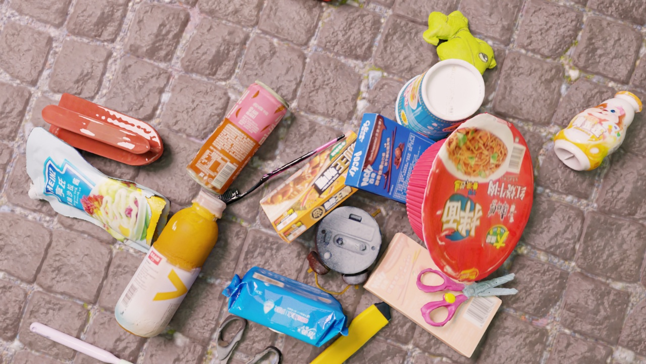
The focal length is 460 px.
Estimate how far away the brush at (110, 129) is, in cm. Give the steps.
Edge pixels: (42, 110), (162, 155)
Real size across the view ≈ 16.3 cm
Apparent size = √((162 − 42)² + (155 − 110)²) = 128 px
Distance from the camera = focal length × real size ÷ apparent size = 460 × 16.3 ÷ 128 = 58.6 cm
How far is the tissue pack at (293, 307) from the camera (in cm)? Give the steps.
Edge pixels: (227, 285), (348, 332)
Real size across the view ≈ 15.8 cm
Apparent size = √((348 − 227)² + (332 − 285)²) = 130 px
Distance from the camera = focal length × real size ÷ apparent size = 460 × 15.8 ÷ 130 = 55.9 cm
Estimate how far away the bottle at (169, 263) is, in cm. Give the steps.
Edge pixels: (215, 196), (130, 333)
Real size across the view ≈ 20.2 cm
Apparent size = √((215 − 130)² + (333 − 196)²) = 161 px
Distance from the camera = focal length × real size ÷ apparent size = 460 × 20.2 ÷ 161 = 57.7 cm
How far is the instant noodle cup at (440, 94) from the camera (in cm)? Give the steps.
Edge pixels: (405, 126), (476, 68)
Real size across the view ≈ 11.2 cm
Apparent size = √((476 − 405)² + (126 − 68)²) = 92 px
Distance from the camera = focal length × real size ÷ apparent size = 460 × 11.2 ÷ 92 = 56.0 cm
